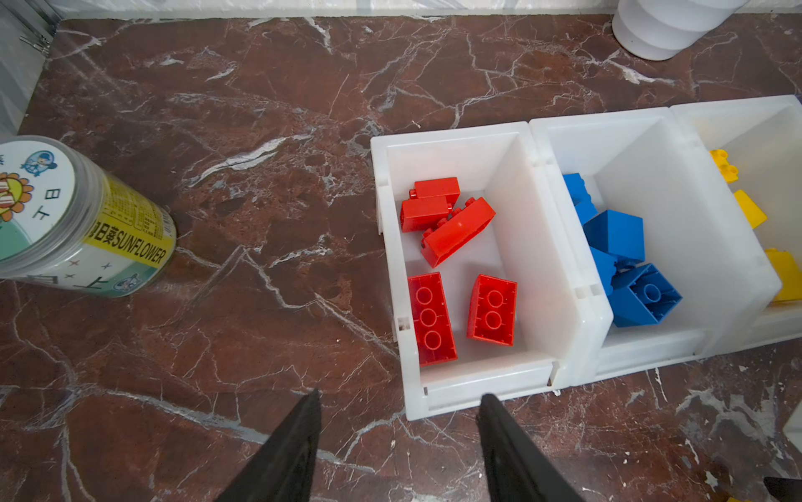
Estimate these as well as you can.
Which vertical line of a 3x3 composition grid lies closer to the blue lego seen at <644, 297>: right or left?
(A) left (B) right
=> B
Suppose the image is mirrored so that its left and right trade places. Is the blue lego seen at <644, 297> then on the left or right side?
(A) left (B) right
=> A
